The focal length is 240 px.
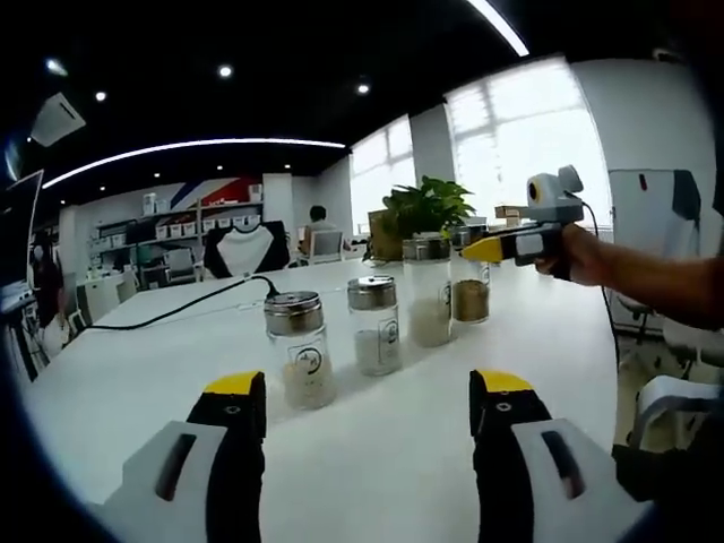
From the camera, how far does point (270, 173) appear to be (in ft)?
15.68

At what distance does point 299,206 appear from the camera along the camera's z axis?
523.0 cm

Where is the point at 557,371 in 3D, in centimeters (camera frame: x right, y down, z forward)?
(17.7, 9.6, 15.6)

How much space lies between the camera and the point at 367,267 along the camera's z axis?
979 millimetres

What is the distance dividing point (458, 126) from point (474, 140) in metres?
0.31

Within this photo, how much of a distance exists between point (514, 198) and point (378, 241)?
5.613 feet

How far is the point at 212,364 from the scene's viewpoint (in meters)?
0.22

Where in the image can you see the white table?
[136,396]

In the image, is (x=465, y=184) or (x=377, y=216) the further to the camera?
(x=465, y=184)

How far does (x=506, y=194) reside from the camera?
204.5 centimetres

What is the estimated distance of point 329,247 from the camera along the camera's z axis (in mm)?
2783

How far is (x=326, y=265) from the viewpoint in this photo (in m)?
1.16

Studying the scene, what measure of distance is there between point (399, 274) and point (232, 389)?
705 mm

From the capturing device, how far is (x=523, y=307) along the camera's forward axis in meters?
0.34

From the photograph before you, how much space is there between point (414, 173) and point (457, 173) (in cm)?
72.3

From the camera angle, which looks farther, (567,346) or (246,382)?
(567,346)

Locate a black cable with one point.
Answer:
(181, 308)

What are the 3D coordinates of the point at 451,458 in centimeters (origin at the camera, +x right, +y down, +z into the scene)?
(4.9, 11.2, 10.1)

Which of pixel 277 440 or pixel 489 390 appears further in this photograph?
pixel 277 440
